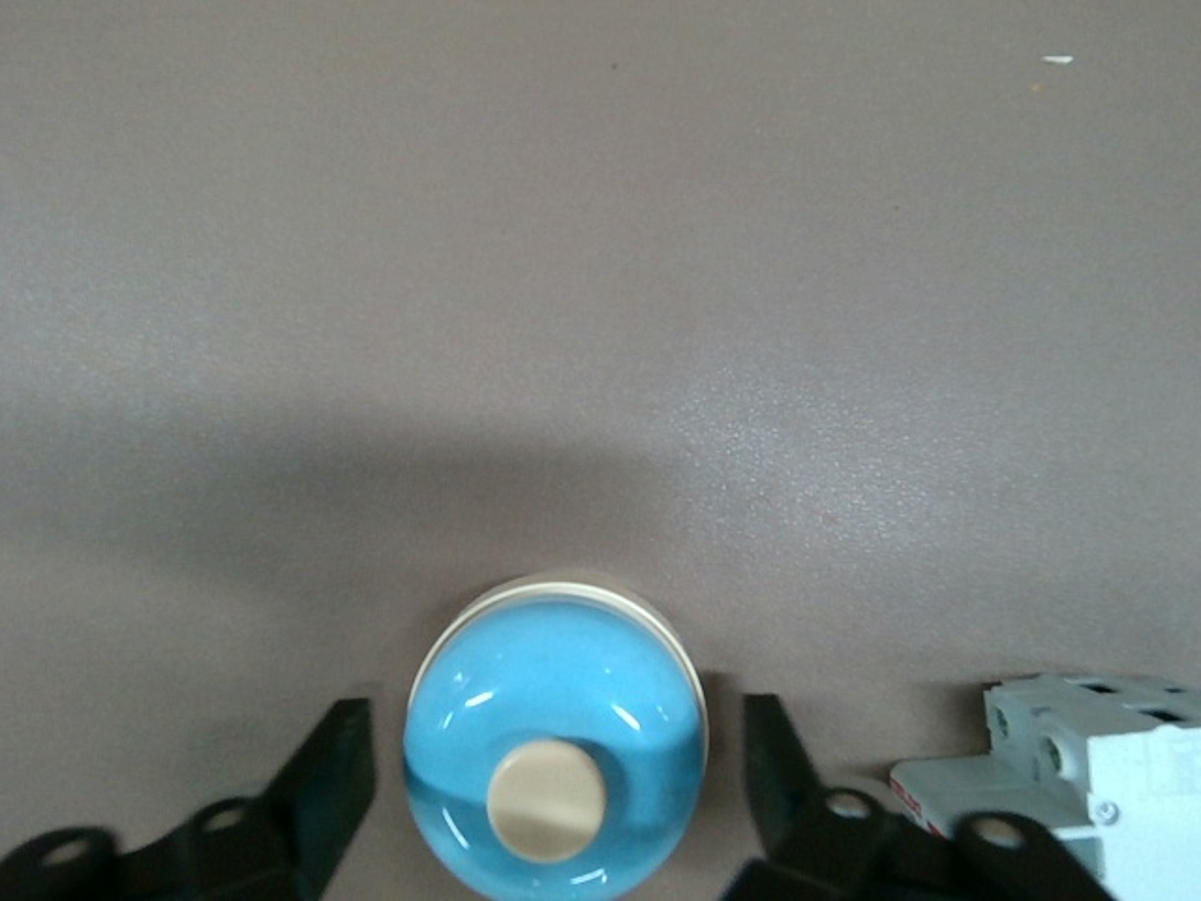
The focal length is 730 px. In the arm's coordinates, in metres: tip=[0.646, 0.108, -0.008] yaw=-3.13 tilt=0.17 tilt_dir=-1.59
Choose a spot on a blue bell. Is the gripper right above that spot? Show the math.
Blue bell: at (556, 706)
Spot straight below the gripper: (556, 717)
Gap right in the image ≈ 0.002 m
Gap up in the image ≈ 0.014 m
Image right, in the arm's axes = (cos(yaw), sin(yaw)) = (cos(-3.13), sin(-3.13)) = (-1.000, -0.012)
Image up, in the arm's axes = (-sin(yaw), cos(yaw)) = (0.012, -1.000)
Move = gap right * image right + gap up * image up = 0.002 * (-1.000, -0.012) + 0.014 * (0.012, -1.000) = (-0.002, -0.014) m
New position = tip + move = (0.646, 0.108) + (-0.002, -0.014) = (0.644, 0.094) m
Length of the move = sqrt((-0.002)^2 + (-0.014)^2) = 0.014 m
Lined up (within 0.02 m)? 0.014 < 0.02, so yes
